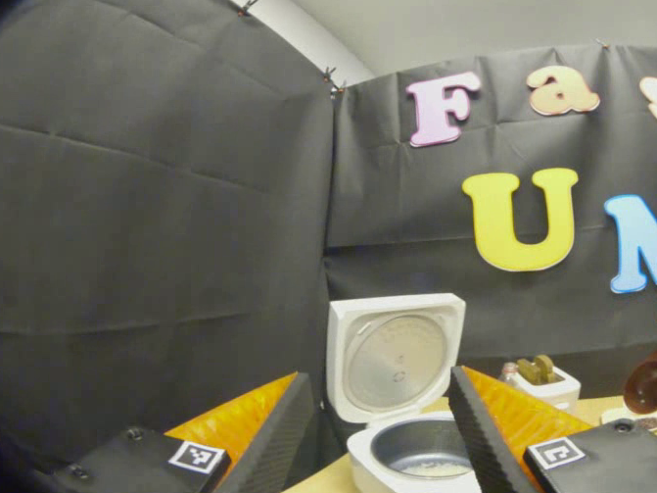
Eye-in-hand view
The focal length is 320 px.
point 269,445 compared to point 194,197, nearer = Point 269,445
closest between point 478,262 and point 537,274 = Point 537,274
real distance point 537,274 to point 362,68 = 2895 mm
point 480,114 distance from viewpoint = 897 mm
